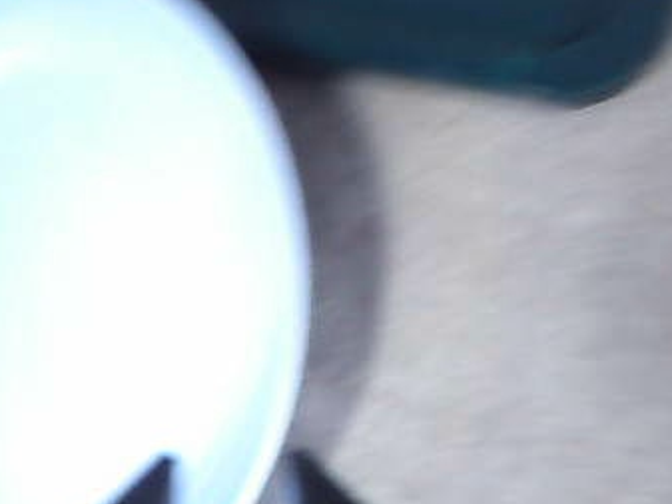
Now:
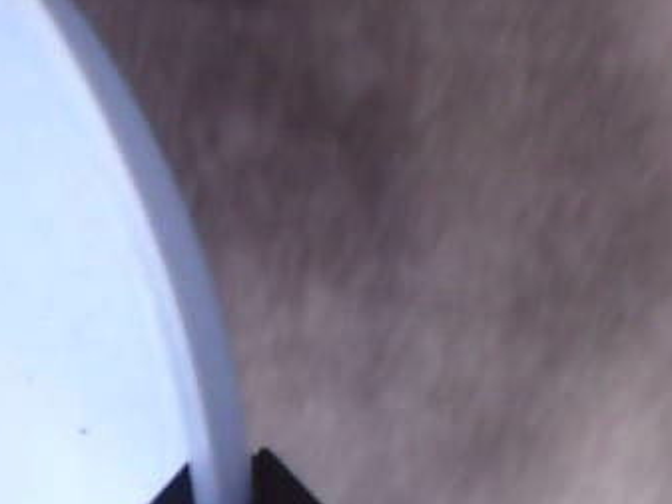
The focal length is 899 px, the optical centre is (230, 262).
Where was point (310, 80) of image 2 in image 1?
[318, 208]
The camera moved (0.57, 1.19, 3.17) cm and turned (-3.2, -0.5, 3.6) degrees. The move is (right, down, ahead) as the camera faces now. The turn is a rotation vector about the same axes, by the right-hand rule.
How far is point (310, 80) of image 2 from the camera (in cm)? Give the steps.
Same point in image 1: (318, 208)
Lens distortion: small
Corrected for the turn = (318, 208) rotated by (3.2, 0.5, -3.6) degrees = (321, 152)
Disparity in y = 152 - 80 = 72 px
Pixels from centre = 152 - 262 = -110 px
Depth = (focal length * move down - pixels from centre * move ahead) / disparity = (899 * 1.19 - (-110) * 3.17) / 72 = (1069.81 - (-348.7)) / 72 = 1418.51 / 72 = 19.7 cm
